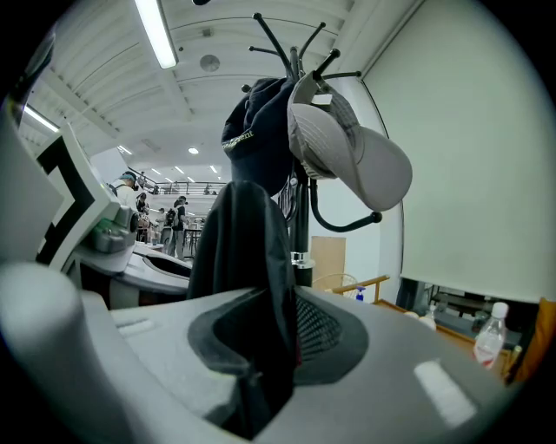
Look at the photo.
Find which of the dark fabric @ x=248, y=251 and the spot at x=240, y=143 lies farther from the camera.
the spot at x=240, y=143
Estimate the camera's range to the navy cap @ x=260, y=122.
approximately 15.9 cm
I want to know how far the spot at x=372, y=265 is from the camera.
approximately 67.7 cm
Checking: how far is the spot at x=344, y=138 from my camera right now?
approximately 7.1 cm
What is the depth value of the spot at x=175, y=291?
approximately 7.7 cm
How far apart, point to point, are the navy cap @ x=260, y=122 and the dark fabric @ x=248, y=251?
approximately 17.5 cm
